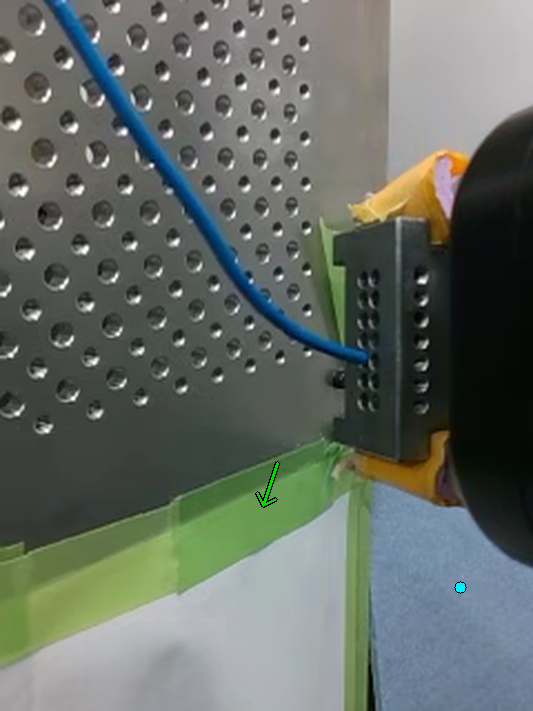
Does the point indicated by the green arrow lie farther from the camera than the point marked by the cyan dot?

No

